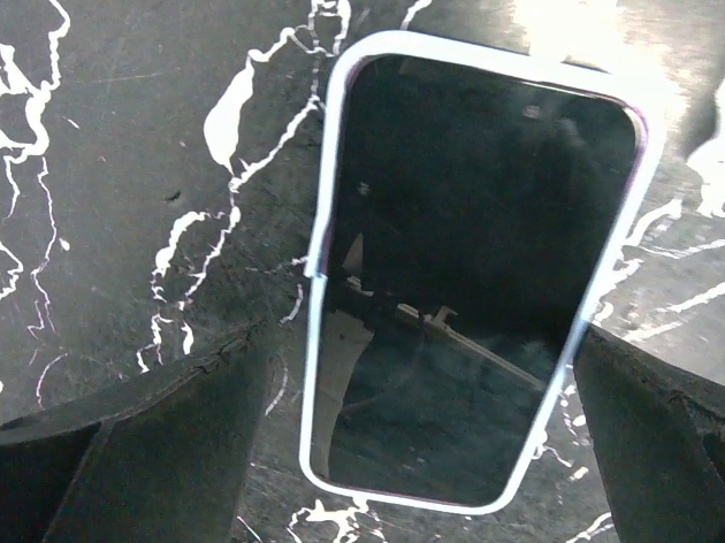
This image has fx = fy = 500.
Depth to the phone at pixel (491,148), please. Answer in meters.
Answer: Roughly 0.11 meters.
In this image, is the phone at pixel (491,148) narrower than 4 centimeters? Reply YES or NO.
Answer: NO.
